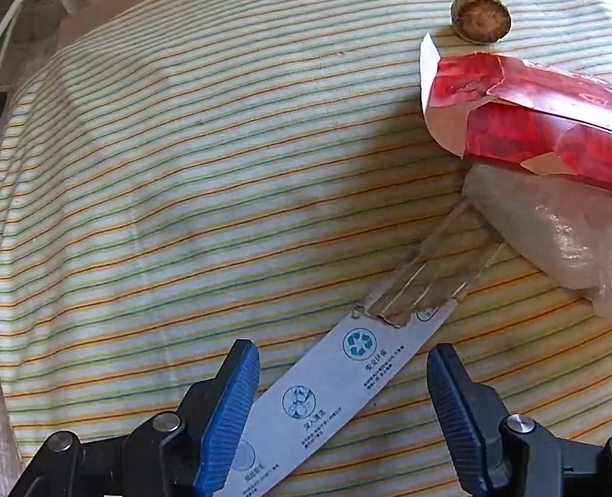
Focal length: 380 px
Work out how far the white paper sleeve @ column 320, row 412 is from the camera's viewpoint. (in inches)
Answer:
Looks like 4.8 in.
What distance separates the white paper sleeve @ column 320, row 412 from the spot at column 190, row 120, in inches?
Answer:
It comes to 6.1 in.
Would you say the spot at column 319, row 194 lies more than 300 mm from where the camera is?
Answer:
no
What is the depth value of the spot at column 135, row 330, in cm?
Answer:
Close to 15.6 cm.
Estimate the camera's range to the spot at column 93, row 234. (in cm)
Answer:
Close to 17.5 cm.
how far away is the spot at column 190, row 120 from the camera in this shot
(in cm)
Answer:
About 18.7 cm from the camera.
